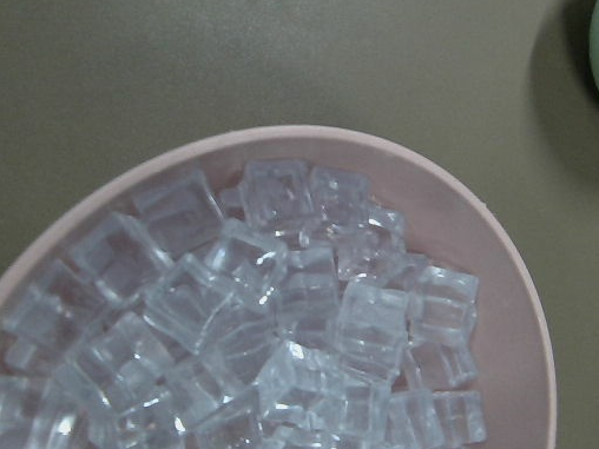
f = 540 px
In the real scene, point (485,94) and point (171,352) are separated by 229 mm, point to point.
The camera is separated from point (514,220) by 323 mm.
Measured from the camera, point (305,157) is 172 mm away.
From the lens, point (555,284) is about 340 mm away.
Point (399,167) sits 178 mm from the camera.
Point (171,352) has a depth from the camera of 178 mm.
